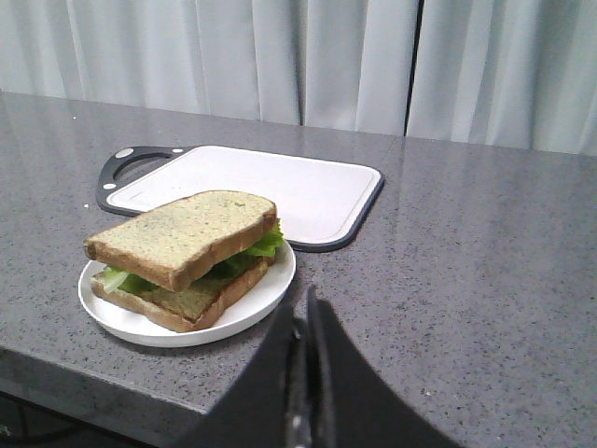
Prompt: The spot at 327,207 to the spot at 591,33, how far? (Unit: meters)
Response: Measured point to point, the spot at 327,207 and the spot at 591,33 are 0.469 meters apart.

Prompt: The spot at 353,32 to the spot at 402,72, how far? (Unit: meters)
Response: Measured point to point, the spot at 353,32 and the spot at 402,72 are 0.108 meters apart.

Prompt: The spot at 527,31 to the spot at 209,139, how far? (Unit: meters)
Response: Measured point to point, the spot at 527,31 and the spot at 209,139 are 0.518 meters apart.

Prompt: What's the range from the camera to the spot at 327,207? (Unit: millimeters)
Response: The spot at 327,207 has a depth from the camera of 543 millimeters.

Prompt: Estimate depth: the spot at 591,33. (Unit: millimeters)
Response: The spot at 591,33 lies at roughly 655 millimeters from the camera.

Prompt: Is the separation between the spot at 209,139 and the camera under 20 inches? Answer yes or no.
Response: no

